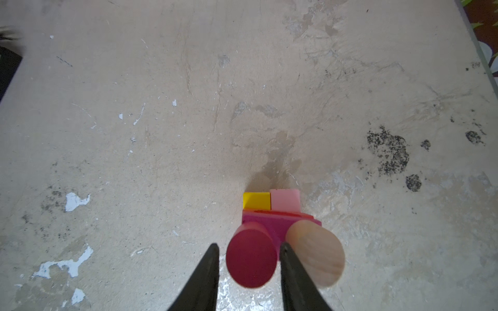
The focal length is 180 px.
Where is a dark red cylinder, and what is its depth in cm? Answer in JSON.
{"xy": [251, 258], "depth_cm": 9.7}
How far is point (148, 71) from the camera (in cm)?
24.0
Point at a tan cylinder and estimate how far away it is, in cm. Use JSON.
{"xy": [315, 253], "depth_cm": 10.0}
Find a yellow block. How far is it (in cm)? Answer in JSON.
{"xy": [256, 200], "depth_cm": 18.0}
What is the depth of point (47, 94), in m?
0.237
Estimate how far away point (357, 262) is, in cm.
19.4
